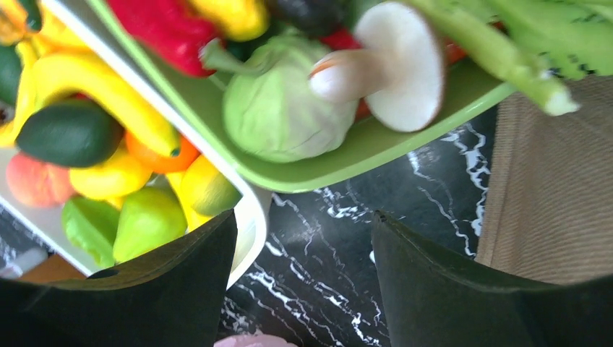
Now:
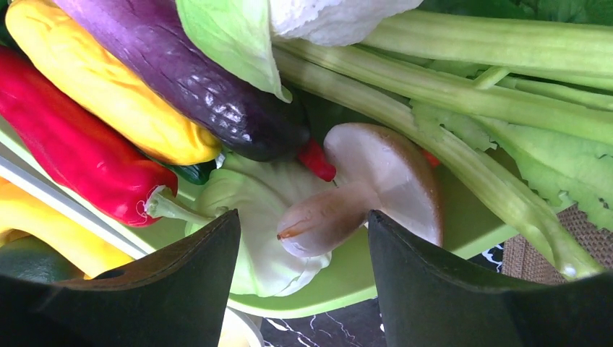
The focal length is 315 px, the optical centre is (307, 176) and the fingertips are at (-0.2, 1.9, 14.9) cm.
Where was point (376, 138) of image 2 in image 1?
[402, 8]
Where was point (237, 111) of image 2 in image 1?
out of view
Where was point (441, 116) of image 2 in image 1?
out of view
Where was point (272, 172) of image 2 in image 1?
[309, 46]
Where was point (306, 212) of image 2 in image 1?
[339, 57]
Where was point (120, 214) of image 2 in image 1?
[179, 54]
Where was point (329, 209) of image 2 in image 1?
[355, 56]
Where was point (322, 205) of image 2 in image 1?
[349, 53]
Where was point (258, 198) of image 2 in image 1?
[296, 59]
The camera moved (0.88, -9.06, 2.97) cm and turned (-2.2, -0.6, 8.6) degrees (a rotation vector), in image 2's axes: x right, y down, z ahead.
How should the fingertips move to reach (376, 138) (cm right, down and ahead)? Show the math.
In image 1: (402, 8)
Lens distortion: small
Corrected for the turn = (402, 8) rotated by (2.2, 0.6, -8.6) degrees = (380, -21)
Disparity in y = -21 − 138 = -159 px
Pixels from centre = -21 − 176 = -197 px
Depth = (focal length × move down − pixels from centre × move ahead) ÷ disparity = (315 × (-9.06) − (-197) × 2.97) ÷ (-159) = (-2853.9 − (-585.09)) ÷ (-159) = -2268.81 ÷ (-159) = 14.3 cm
Right of the camera = (x − centre x) × depth ÷ focal length = (376 − 307) × 14.3 ÷ 315 = 3.1 cm
Down from the camera = (y − centre y) × depth ÷ focal length = (138 − 176) × 14.3 ÷ 315 = -1.7 cm
From the fingertips = (right, down, depth) − fingertips = (3.1, -1.7, 14.3) − (-0.2, 1.9, 14.9) = (3.3, -3.6, -0.6) cm
Between the fingers? no
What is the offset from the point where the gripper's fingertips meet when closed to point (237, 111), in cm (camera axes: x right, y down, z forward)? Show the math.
In image 1: out of view, so can't triangulate
Estimated depth ≈ 13.7 cm
Right of the camera = (x − centre x) × depth ÷ focal length = (237 − 307) × 13.7 ÷ 315 = -3.0 cm
Down from the camera = (y − centre y) × depth ÷ focal length = (111 − 176) × 13.7 ÷ 315 = -2.8 cm
From the fingertips = (right, down, depth) − fingertips = (-3.0, -2.8, 13.7) − (-0.2, 1.9, 14.9) = (-2.8, -4.7, -1.2) cm
Between the fingers? no
